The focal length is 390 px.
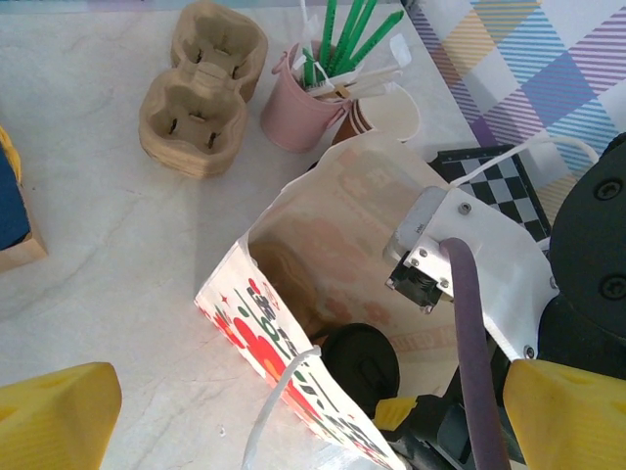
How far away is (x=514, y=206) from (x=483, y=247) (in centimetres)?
52.7

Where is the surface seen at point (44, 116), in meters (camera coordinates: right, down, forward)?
(-0.299, -0.137, 0.432)

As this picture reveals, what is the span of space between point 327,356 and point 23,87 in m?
0.450

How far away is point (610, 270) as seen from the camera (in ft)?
0.288

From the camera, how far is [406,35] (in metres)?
0.725

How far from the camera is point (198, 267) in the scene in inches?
17.41

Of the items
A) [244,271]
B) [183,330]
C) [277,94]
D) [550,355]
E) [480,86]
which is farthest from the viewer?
[480,86]

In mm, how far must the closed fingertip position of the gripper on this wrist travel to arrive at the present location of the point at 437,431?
99

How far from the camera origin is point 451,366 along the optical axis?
351 millimetres

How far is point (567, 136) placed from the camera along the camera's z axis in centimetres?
64.3

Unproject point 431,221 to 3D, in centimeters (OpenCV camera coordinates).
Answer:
(5.5, -0.6, 17.1)

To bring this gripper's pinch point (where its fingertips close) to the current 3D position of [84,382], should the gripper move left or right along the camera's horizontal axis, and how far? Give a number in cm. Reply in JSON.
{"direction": "left", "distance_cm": 4.8}

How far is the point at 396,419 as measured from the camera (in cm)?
19.5

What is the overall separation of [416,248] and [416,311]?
226 mm

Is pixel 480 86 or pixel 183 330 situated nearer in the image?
pixel 183 330

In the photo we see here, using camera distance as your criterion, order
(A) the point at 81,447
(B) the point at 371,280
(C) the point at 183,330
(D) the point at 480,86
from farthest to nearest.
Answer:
(D) the point at 480,86 > (C) the point at 183,330 > (B) the point at 371,280 > (A) the point at 81,447

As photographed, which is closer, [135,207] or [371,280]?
[371,280]

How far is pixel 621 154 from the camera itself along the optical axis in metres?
0.098

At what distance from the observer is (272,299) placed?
0.211 meters

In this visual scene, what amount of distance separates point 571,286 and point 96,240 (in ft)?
1.418

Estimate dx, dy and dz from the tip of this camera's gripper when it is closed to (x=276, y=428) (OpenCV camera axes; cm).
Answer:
(-3.5, 17.5, 32.5)

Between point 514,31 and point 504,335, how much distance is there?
0.703 m

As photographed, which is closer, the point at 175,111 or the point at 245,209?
the point at 175,111

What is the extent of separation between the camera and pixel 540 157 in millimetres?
688

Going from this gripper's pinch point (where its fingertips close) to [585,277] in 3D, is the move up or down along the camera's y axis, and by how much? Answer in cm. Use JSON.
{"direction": "up", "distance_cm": 2.5}

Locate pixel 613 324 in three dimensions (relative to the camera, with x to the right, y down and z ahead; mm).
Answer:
(67, 19, 83)

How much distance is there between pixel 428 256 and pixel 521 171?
0.605 meters
